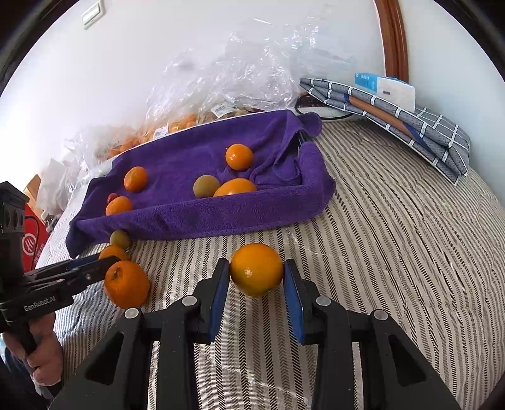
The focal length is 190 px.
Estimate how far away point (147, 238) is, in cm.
18.5
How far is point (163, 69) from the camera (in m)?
0.355
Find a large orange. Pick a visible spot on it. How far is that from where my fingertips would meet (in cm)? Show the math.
Where the fingertips would meet: pixel (257, 268), depth ≈ 12.9 cm
Large orange: pixel (237, 185), depth ≈ 16.5 cm
Forward = object depth - fingertip depth = 16.5 - 12.9 = 3.6 cm
Right of the fingertips ≈ -1.7 cm
Down from the fingertips ≈ -6.1 cm
Total distance = sqrt(forward^2 + right^2 + down^2) = sqrt(3.6^2 + (-1.7)^2 + (-6.1)^2) = 7.3 cm
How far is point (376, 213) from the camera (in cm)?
15.5
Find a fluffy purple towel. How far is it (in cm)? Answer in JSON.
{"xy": [292, 180], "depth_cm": 18.8}
